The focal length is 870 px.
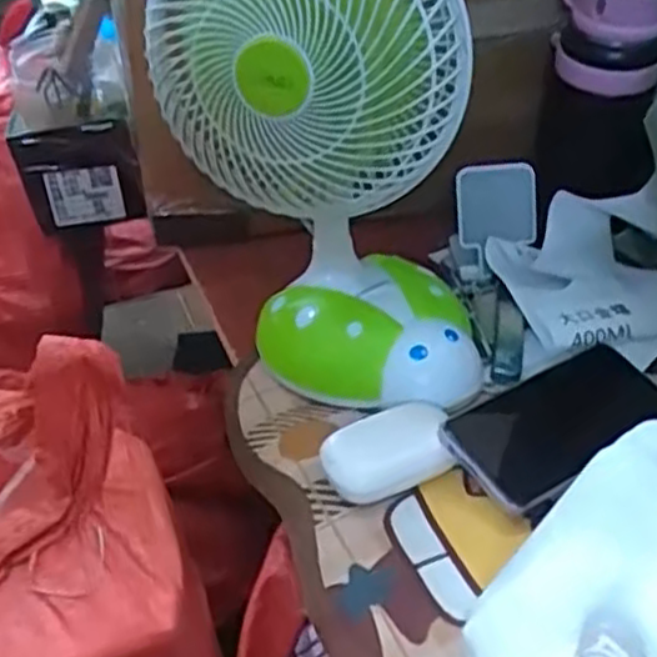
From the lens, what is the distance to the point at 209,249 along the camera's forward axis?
2.713ft

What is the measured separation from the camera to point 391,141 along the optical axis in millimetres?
536

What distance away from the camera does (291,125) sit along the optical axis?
51.7 cm

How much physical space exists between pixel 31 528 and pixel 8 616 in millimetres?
44

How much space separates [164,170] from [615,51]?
384 millimetres

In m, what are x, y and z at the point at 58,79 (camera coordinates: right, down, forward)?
(-0.235, -0.217, 0.751)

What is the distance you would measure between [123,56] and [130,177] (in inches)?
4.48

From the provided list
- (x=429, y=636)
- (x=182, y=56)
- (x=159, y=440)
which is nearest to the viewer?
(x=429, y=636)

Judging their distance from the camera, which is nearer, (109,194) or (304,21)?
(304,21)

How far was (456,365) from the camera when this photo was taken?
2.032 ft

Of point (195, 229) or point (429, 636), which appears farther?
point (195, 229)

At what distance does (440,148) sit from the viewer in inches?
21.60

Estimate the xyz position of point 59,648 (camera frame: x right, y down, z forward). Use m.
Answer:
(-0.139, 0.165, 0.458)

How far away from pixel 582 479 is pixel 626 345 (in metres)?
0.195

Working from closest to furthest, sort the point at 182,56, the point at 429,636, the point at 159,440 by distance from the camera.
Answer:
the point at 429,636 → the point at 182,56 → the point at 159,440

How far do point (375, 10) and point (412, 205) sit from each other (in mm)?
387

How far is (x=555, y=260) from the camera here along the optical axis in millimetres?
659

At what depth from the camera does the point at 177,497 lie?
81.5 cm

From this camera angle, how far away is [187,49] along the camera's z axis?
1.706 ft

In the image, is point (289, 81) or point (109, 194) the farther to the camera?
point (109, 194)

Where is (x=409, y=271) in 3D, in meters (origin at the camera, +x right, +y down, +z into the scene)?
(0.062, -0.044, 0.666)

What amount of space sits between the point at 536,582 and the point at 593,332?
224 millimetres

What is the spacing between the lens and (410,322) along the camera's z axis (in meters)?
0.633
